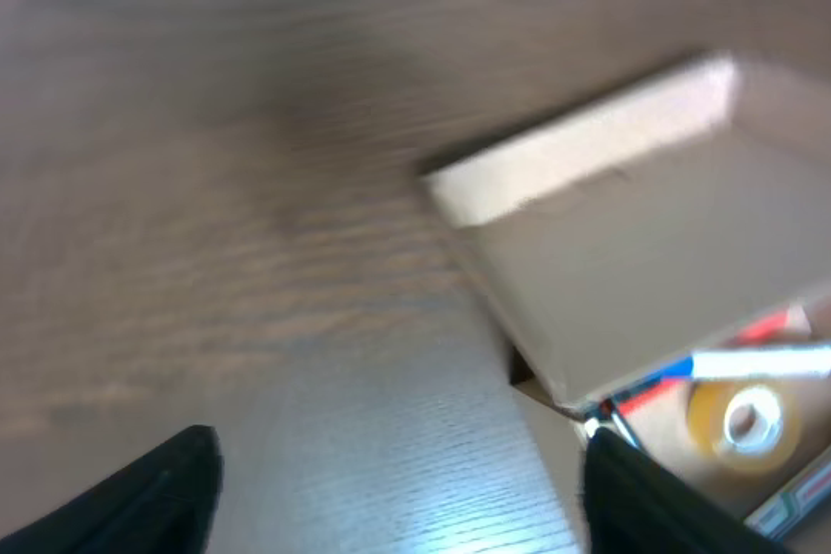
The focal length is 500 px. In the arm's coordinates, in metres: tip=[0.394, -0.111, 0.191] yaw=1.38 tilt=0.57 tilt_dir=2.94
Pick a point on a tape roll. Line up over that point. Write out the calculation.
Tape roll: at (744, 417)
Going straight down, the gripper lands at: (388, 373)
Gap right in the image ≈ 0.205 m
Gap up in the image ≈ -0.024 m
Image right, in the arm's axes = (cos(yaw), sin(yaw)) = (cos(1.38), sin(1.38)) = (0.190, 0.982)
Image up, in the arm's axes = (-sin(yaw), cos(yaw)) = (-0.982, 0.190)
Move = gap right × image right + gap up × image up = 0.205 × (0.190, 0.982) + (-0.024) × (-0.982, 0.190) = (0.063, 0.197) m
Target = tip + move = (0.394, -0.111) + (0.063, 0.197) = (0.457, 0.086) m
Distance to move = √(0.063² + 0.197²) = 0.207 m
Lined up to begin with (within 0.02 m)? 0.207 ≥ 0.02, so no
